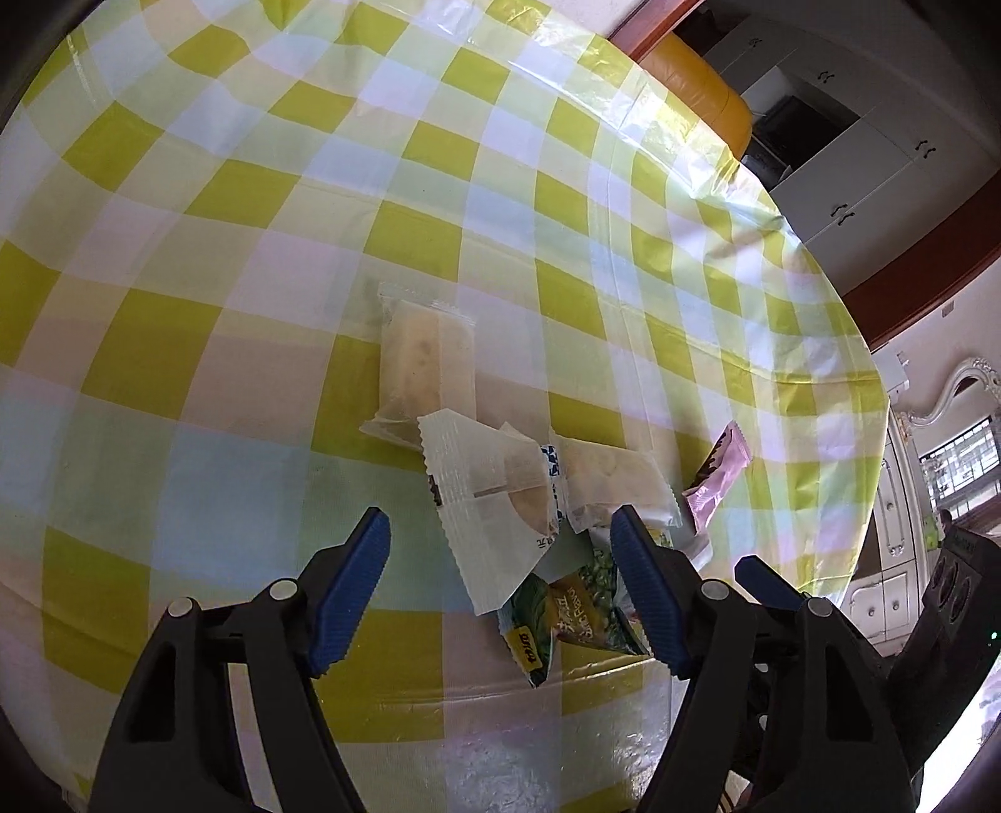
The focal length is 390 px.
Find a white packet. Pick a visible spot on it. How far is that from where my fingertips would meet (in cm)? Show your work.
Where the fingertips would meet: at (501, 516), depth ~ 13.1 cm
White packet: at (425, 354), depth ~ 15.3 cm
Forward = object depth - fingertip depth = 15.3 - 13.1 = 2.2 cm
Right of the fingertips ~ -3.1 cm
Down from the fingertips ~ -6.0 cm
Distance = sqrt(forward**2 + right**2 + down**2) = sqrt(2.2**2 + (-3.1)**2 + (-6.0)**2) = 7.1 cm
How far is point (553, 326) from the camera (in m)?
0.23
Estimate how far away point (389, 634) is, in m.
0.12
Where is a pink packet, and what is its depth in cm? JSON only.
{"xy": [727, 458], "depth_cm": 23.4}
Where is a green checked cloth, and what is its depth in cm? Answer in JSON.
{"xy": [217, 176], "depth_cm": 14.7}
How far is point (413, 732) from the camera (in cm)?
10.6
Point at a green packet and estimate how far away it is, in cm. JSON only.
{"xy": [585, 608], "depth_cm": 12.8}
